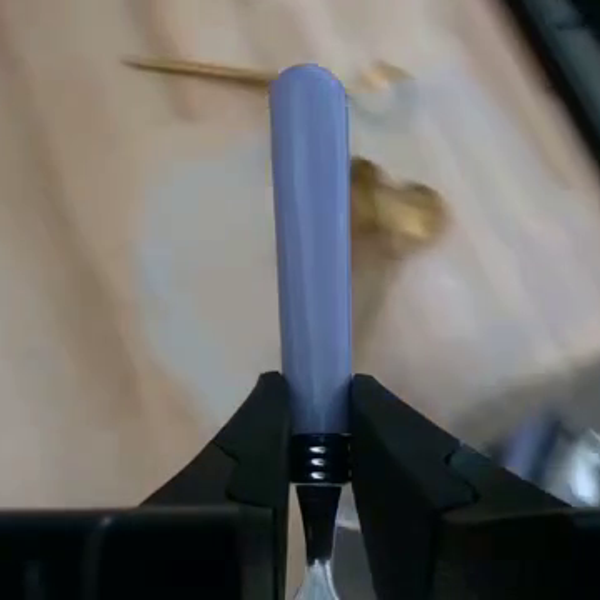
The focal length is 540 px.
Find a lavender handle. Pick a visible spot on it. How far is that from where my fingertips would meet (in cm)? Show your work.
Where the fingertips would meet: at (327, 395), depth ≈ 10.9 cm
Lavender handle: at (309, 115), depth ≈ 11.1 cm
Forward = object depth - fingertip depth = 11.1 - 10.9 = 0.2 cm
Right of the fingertips ≈ -0.4 cm
Down from the fingertips ≈ -5.7 cm
Distance = √(forward² + right² + down²) = √(0.2² + (-0.4)² + (-5.7)²) = 5.7 cm
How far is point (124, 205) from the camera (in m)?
0.265
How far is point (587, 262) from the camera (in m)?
0.380
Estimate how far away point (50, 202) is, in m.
0.252
